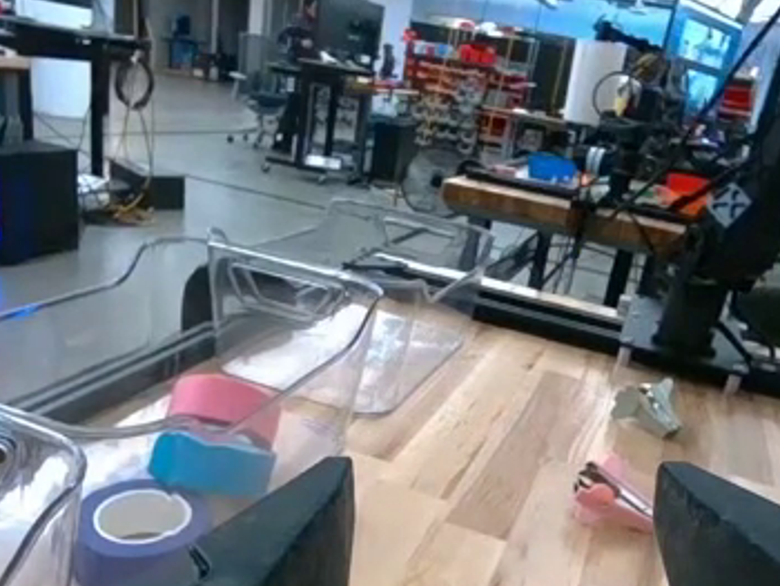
Operator: Using depth, how far is the purple tape roll at 143,520 from the pink stapler remover at 609,500? Roughly is fine.
Robot: about 28 centimeters
Operator: Set the gripper width for the blue tape roll at 199,464: how wide is it? Roughly is fine.
Robot: about 3 centimeters
Operator: What would the blue tape roll at 199,464 measure tip to tip? Roughly is fine.
Robot: about 6 centimeters
